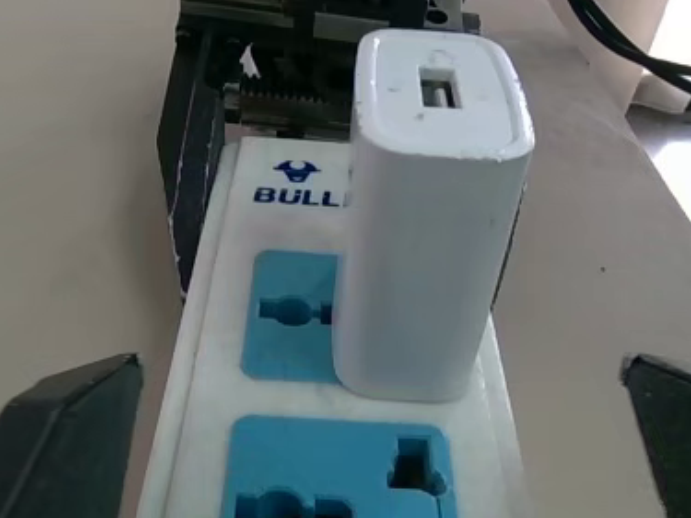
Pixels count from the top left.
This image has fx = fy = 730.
Prompt: Which one is farther, camera-wise: the spot at pixel (314, 144) or the spot at pixel (406, 96)?
Response: the spot at pixel (314, 144)

Prompt: What distance is the charger at (433, 212) from the camera at (inches)?
Response: 3.5 in

Prompt: Which one is deeper in the image, the spot at pixel (500, 137) or the spot at pixel (26, 353)?
Response: the spot at pixel (26, 353)

Prompt: Answer this for the image: the spot at pixel (439, 321) closer to the camera than the spot at pixel (553, 190)? (Y/N)
Response: Y

Prompt: Can you tell if the spot at pixel (588, 15) is more than 25 in away from the camera? (Y/N)
Response: N

